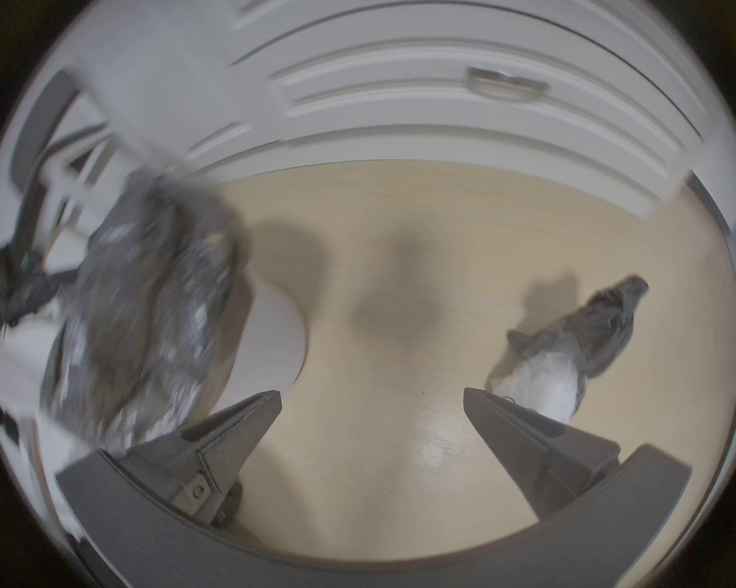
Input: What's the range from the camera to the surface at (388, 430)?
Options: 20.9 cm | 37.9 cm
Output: 20.9 cm
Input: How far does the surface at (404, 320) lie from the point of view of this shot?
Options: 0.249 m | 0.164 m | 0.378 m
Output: 0.249 m
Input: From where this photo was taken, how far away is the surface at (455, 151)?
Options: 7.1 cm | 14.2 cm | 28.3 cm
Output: 28.3 cm
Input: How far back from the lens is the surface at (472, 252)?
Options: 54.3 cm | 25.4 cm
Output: 25.4 cm
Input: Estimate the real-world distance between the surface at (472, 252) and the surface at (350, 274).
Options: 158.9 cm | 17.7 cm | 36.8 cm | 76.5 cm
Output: 17.7 cm
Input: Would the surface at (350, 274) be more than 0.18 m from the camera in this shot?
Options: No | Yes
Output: Yes
